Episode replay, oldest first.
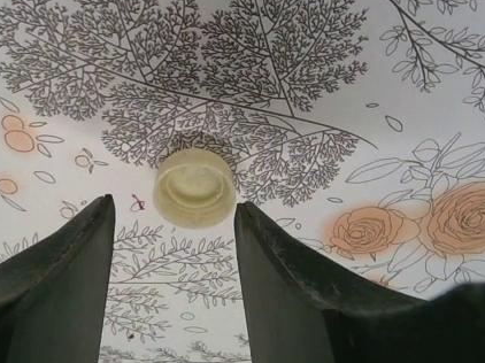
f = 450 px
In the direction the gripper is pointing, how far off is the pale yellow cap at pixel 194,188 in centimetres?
1.7 cm
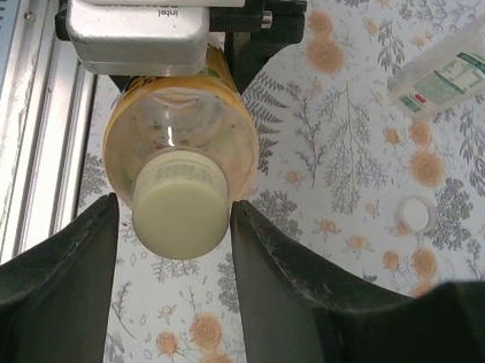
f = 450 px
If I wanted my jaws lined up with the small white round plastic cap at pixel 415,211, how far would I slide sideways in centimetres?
Right by 25.7 cm
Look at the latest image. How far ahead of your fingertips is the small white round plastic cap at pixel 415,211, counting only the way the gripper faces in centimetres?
18.4 cm
